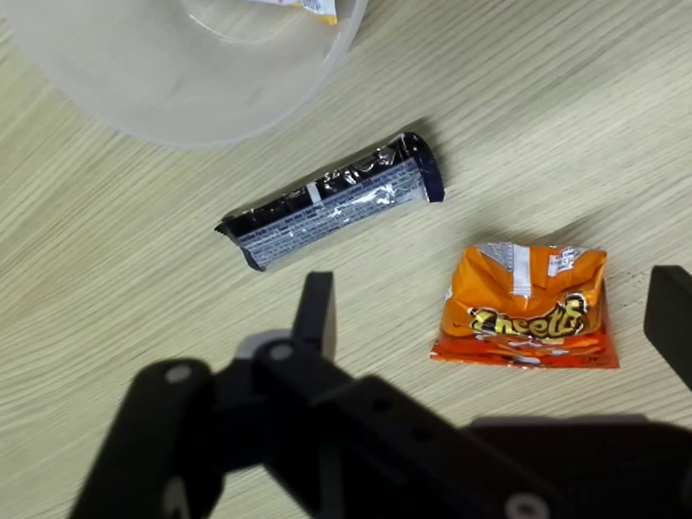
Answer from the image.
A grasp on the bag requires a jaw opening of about 3.7 inches.
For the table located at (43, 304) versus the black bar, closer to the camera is the black bar.
